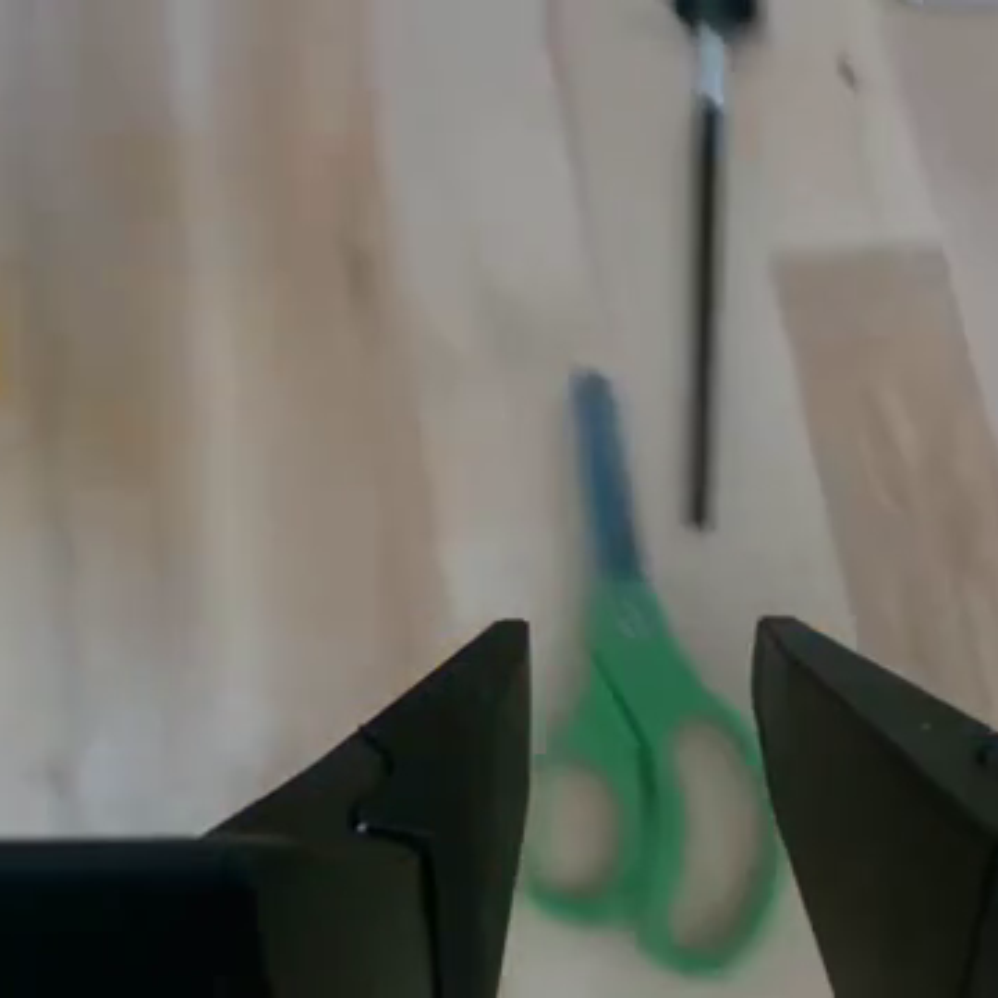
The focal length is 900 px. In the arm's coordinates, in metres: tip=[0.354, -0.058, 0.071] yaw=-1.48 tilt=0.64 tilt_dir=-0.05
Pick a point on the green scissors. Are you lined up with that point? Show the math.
Green scissors: pixel (636, 805)
Going straight down, the gripper lands at: (586, 708)
Error right in the image ≈ 0.009 m
Error up in the image ≈ -0.019 m
Image right, in the arm's axes = (cos(yaw), sin(yaw)) = (cos(-1.48), sin(-1.48)) = (0.091, -0.996)
Image up, in the arm's axes = (-sin(yaw), cos(yaw)) = (0.996, 0.091)
Move = error right * image right + error up * image up = 0.009 * (0.091, -0.996) + (-0.019) * (0.996, 0.091) = (-0.018, -0.011) m
Target = tip + move = (0.354, -0.058) + (-0.018, -0.011) = (0.336, -0.069) m
Distance to move = sqrt((-0.018)^2 + (-0.011)^2) = 0.021 m
Lined up (within 0.02 m)? 0.021 >= 0.02, so no
